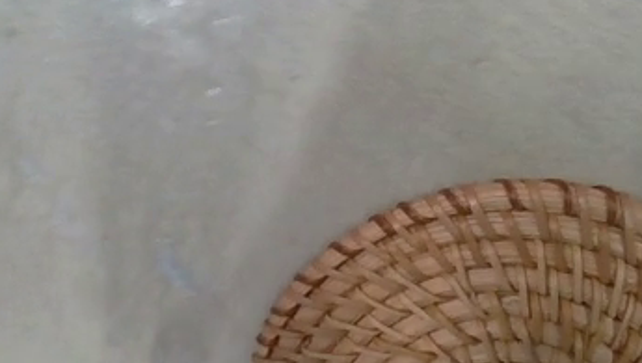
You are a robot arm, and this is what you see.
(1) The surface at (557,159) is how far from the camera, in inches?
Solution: 5.3 in from the camera.
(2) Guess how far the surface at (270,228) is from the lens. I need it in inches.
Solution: That's 6.0 in.
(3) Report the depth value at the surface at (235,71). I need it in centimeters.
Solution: About 14.3 cm from the camera.
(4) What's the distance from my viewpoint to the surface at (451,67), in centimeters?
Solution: Roughly 13.5 cm.
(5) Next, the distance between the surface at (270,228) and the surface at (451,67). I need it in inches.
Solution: Approximately 1.7 in.
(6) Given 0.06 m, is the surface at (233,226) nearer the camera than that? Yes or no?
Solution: No
